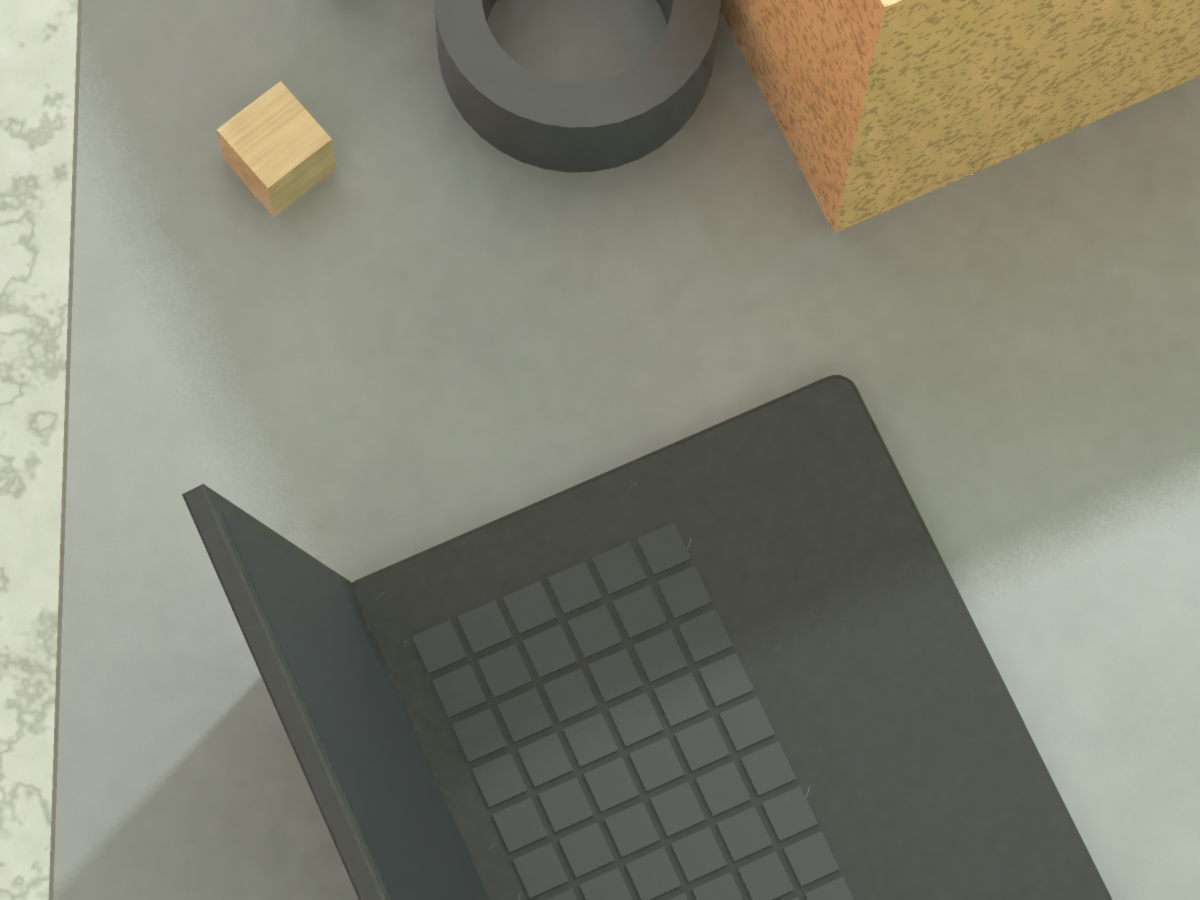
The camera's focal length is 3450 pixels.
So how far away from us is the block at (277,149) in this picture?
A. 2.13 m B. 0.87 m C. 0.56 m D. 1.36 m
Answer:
D
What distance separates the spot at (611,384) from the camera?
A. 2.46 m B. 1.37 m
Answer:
B
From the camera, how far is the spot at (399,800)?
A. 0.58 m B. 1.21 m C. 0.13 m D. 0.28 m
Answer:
B
